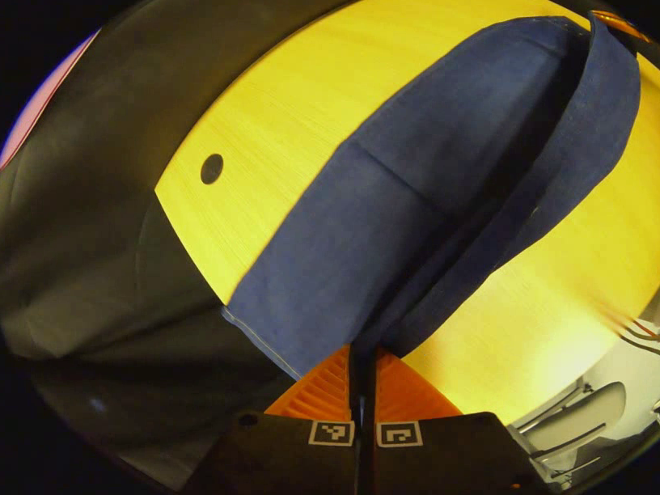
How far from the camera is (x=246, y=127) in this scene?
32.7cm

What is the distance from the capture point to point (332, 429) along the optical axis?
64mm

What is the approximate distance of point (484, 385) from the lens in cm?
21.1

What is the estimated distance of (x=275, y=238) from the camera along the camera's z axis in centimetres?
29.3

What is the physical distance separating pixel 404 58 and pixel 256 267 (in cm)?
35.8

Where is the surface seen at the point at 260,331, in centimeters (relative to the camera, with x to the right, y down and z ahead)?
(-9.2, 12.0, 30.7)

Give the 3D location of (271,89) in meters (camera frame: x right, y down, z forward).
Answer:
(-0.098, -0.266, 0.314)

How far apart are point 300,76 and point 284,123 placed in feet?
0.313

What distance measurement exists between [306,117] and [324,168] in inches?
3.78

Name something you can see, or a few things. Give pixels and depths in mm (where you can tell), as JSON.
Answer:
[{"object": "white chair", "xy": [577, 426]}, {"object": "yellow table", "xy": [302, 90], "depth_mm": 295}]

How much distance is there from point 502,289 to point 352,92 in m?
0.308

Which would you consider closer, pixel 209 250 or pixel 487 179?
pixel 487 179

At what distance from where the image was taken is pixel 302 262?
10.88 inches

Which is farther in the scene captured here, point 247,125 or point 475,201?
point 247,125

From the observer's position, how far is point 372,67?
25.7cm

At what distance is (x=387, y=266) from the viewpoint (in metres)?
0.241

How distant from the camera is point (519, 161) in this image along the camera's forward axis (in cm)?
18.1
